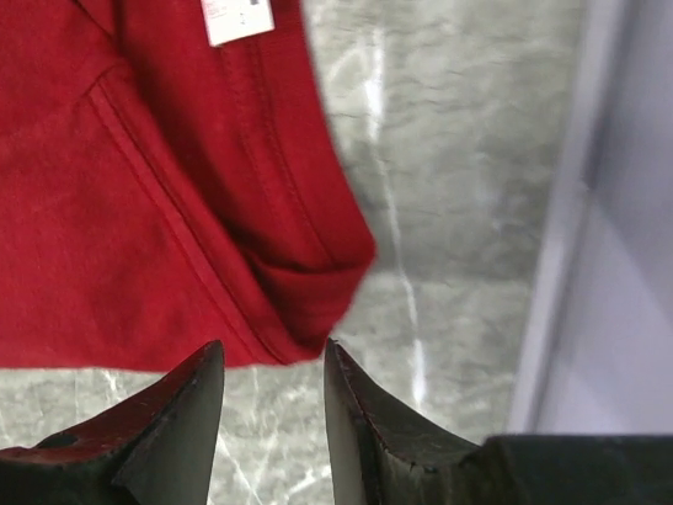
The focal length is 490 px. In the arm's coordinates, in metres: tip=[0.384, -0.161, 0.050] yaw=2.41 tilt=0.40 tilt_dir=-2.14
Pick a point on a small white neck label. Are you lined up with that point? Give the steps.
Small white neck label: pixel (231, 24)
Going straight down, the gripper lands at: (277, 321)
Error right in the picture ≈ -0.012 m
Error up in the picture ≈ 0.090 m
Picture right, in the arm's axes = (cos(yaw), sin(yaw)) = (cos(2.41), sin(2.41)) = (-0.744, 0.668)
Picture up, in the arm's axes = (-sin(yaw), cos(yaw)) = (-0.668, -0.744)
Move = error right × picture right + error up × picture up = -0.012 × (-0.744, 0.668) + 0.090 × (-0.668, -0.744) = (-0.051, -0.075) m
New position = tip + move = (0.384, -0.161) + (-0.051, -0.075) = (0.333, -0.236) m
Length of the move = √((-0.051)² + (-0.075)²) = 0.091 m
Lined up (within 0.02 m)? 0.091 ≥ 0.02, so no
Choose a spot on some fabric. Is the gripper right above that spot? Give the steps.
Fabric: pixel (119, 193)
Going straight down, the gripper lands at: (277, 321)
Error right in the picture ≈ -0.052 m
Error up in the picture ≈ 0.042 m
Picture right, in the arm's axes = (cos(yaw), sin(yaw)) = (cos(2.41), sin(2.41)) = (-0.744, 0.668)
Picture up, in the arm's axes = (-sin(yaw), cos(yaw)) = (-0.668, -0.744)
Move = error right × picture right + error up × picture up = -0.052 × (-0.744, 0.668) + 0.042 × (-0.668, -0.744) = (0.011, -0.066) m
New position = tip + move = (0.384, -0.161) + (0.011, -0.066) = (0.395, -0.227) m
Length of the move = √(0.011² + (-0.066)²) = 0.067 m
Lined up (within 0.02 m)? 0.067 ≥ 0.02, so no
